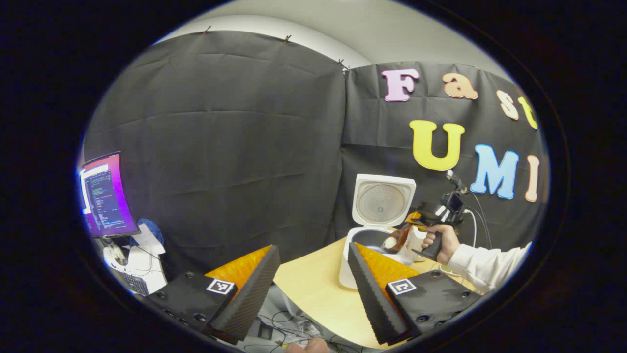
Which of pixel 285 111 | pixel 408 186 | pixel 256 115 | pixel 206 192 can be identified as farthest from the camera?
pixel 285 111

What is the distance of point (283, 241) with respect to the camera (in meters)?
0.995

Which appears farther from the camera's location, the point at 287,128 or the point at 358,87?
the point at 358,87

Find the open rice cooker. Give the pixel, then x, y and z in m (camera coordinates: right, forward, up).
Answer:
(369,235), at (0.255, 0.641, -0.304)

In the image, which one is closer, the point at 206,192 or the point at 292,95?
the point at 206,192

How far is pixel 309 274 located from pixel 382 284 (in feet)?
2.011

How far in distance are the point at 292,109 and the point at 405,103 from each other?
30.97 inches

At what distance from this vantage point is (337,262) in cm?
61.1

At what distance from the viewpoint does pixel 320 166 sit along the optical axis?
111.5 centimetres

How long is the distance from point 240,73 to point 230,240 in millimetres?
1087

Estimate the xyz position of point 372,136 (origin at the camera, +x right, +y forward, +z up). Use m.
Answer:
(0.434, 1.076, 0.338)

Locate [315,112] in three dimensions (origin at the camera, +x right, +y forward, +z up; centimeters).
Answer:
(1.7, 102.4, 50.8)

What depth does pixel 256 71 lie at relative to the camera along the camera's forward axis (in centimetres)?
68.8

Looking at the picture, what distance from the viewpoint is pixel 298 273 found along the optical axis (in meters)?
0.541

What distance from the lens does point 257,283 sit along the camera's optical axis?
0.079m

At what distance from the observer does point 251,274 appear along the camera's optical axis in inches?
3.32

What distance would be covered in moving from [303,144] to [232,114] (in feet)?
1.615

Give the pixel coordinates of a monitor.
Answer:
(104, 196)

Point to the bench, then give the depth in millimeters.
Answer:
(313, 290), 446 millimeters

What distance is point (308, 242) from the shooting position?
1144mm
